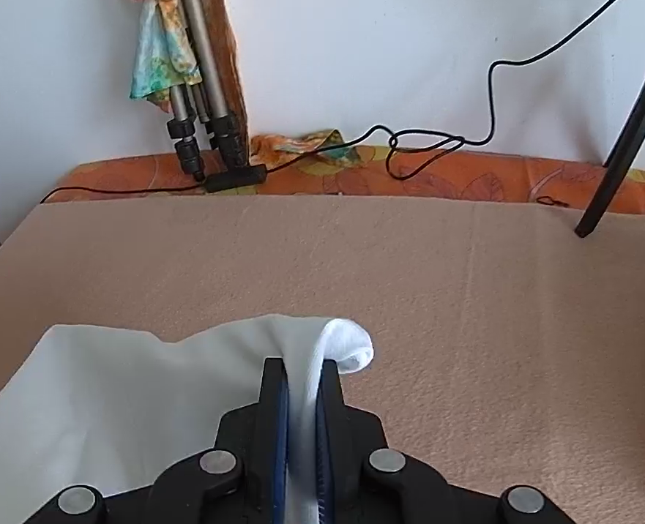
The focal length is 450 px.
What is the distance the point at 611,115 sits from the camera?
15.30 inches

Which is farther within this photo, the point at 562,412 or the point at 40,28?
the point at 40,28

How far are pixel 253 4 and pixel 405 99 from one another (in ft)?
0.612

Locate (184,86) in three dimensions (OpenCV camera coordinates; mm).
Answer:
(-141, -182, 428)

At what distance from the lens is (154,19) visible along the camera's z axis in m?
0.358

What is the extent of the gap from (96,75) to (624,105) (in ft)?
2.071

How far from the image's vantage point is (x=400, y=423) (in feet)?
0.864

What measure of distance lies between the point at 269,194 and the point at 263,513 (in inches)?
16.34

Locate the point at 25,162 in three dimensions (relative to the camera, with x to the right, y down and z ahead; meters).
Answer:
(-0.517, -0.177, 0.655)

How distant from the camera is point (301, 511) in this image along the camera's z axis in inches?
3.58

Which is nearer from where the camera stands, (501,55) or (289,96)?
(501,55)

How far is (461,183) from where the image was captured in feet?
1.416

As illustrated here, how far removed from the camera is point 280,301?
0.349m

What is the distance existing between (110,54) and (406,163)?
15.14 inches

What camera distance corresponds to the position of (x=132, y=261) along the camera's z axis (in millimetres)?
415

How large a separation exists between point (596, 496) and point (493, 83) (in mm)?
376

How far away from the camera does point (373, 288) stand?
0.346 meters

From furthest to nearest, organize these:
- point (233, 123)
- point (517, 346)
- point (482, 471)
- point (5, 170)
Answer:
point (5, 170) → point (233, 123) → point (517, 346) → point (482, 471)

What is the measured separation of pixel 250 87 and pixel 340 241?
0.723 ft

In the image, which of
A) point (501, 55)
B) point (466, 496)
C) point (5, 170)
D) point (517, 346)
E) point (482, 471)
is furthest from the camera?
point (5, 170)

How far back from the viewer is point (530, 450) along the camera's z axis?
23.5 centimetres

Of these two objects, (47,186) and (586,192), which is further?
(47,186)

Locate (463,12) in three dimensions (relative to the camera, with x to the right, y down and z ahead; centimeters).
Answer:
(13.7, -23.3, 36.5)
